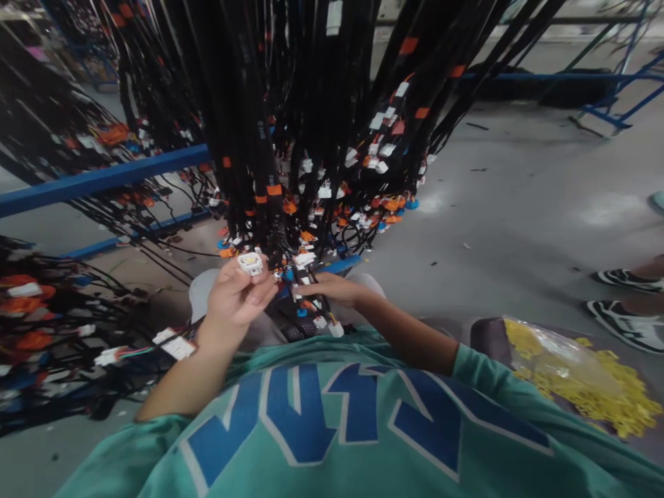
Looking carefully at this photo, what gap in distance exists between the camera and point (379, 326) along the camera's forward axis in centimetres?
33.1

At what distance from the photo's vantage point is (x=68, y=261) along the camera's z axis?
44.8cm

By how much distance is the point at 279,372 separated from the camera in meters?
0.186

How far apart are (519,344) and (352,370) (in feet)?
1.787

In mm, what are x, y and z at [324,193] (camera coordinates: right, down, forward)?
(-20, -144, 438)

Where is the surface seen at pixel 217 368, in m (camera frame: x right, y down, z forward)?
(-0.125, 0.174, 0.217)

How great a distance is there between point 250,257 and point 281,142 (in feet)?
1.018

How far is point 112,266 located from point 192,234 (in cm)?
42.2

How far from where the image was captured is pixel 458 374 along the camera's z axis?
0.912 feet

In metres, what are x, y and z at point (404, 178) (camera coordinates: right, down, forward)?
(0.160, -0.217, 0.564)

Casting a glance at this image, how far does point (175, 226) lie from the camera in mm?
879

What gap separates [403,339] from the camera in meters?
0.312

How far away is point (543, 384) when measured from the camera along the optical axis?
53.0 cm

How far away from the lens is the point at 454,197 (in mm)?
1626

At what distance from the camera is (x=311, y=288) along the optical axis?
33.1cm
